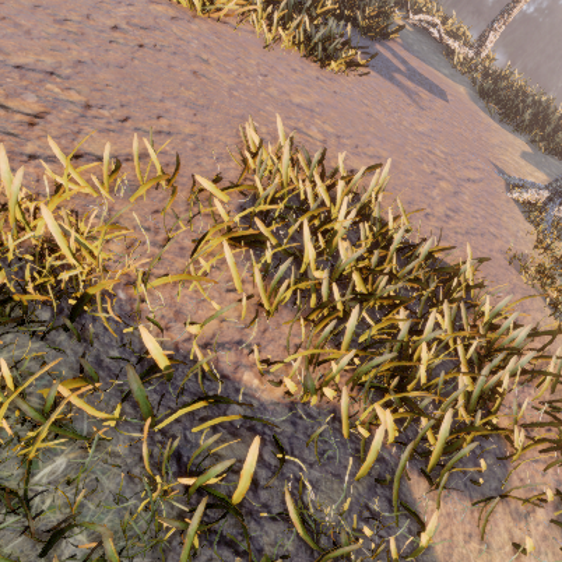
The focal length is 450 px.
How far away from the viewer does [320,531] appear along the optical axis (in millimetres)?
3481

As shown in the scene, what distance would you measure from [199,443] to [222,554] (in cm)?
90

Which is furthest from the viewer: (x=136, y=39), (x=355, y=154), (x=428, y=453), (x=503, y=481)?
(x=355, y=154)

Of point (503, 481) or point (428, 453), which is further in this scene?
point (503, 481)

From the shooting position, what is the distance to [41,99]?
642 centimetres

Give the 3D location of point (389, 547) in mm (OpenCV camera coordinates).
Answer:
(985, 2423, 3711)

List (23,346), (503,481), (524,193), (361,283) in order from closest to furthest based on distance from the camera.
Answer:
(23,346), (503,481), (361,283), (524,193)

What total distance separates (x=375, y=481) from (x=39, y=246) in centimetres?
386

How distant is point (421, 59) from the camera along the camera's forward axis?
21158 millimetres

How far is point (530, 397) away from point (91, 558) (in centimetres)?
617

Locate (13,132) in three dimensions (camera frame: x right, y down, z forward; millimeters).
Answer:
(-3028, -1644, 5697)

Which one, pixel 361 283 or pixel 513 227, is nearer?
pixel 361 283

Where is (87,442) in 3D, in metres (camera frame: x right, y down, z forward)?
(-1.44, 1.22, 3.34)

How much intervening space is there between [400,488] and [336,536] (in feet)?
3.20

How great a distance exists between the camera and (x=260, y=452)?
3.88 meters

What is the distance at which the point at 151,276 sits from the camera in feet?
15.8

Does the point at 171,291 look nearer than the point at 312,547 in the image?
No

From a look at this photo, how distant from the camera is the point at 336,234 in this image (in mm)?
6225

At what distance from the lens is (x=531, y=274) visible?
9.39 m

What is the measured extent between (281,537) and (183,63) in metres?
8.14

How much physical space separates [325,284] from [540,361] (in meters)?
4.28

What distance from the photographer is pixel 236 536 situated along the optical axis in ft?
10.7

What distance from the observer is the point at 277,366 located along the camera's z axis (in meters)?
4.57
